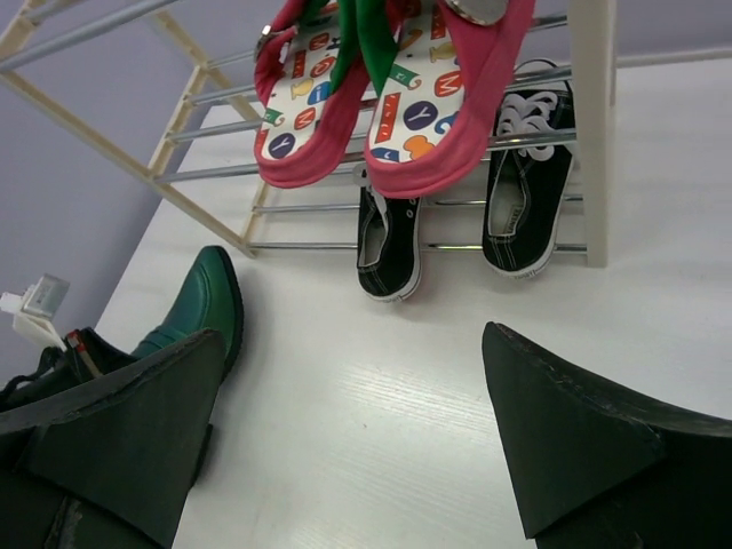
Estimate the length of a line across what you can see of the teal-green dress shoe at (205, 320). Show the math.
Physical size ≈ 9.9 cm
Endpoints: (175, 300), (240, 344)
Apparent size = √((240 - 175)² + (344 - 300)²) = 78 px
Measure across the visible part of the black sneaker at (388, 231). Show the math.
Physical size ≈ 6.3 cm
Endpoints: (358, 233), (417, 231)
Apparent size = √((417 - 358)² + (233 - 231)²) = 59 px
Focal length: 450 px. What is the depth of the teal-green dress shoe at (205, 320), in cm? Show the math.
Depth = focal length × physical size / apparent size = 450 × 9.9 / 78 = 57.1 cm
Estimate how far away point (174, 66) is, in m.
0.83
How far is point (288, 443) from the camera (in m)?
0.50
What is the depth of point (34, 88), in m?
0.39
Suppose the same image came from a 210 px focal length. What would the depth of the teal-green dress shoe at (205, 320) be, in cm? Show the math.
Depth = focal length × physical size / apparent size = 210 × 9.9 / 78 = 26.7 cm
